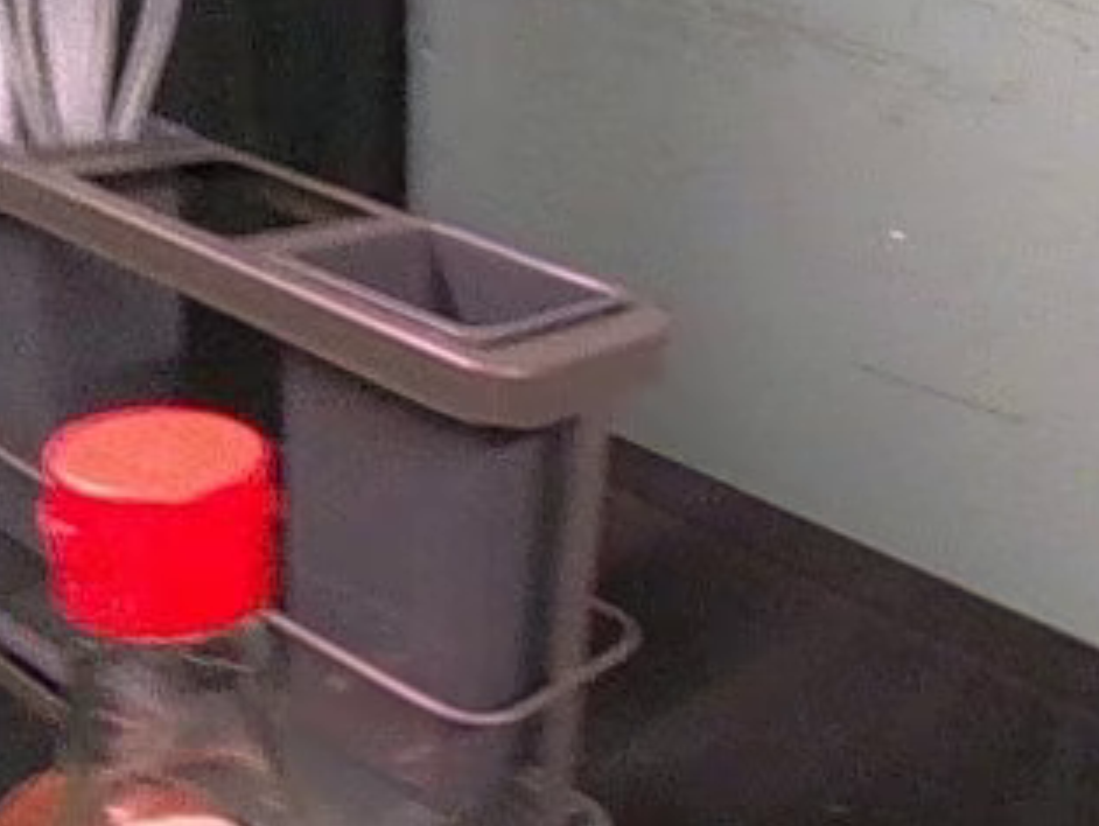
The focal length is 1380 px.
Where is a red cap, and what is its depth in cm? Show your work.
Position in the image: (159, 502)
Edge pixels: (40, 523), (271, 523)
Size in the image = 271 − 40 = 231 px
True size ≈ 2.9 cm
Distance = focal length × true size / size in the image = 1380 × 2.9 / 231 = 17.3 cm
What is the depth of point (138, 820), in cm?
19.8
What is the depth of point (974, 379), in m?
0.858
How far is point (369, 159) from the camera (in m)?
1.029
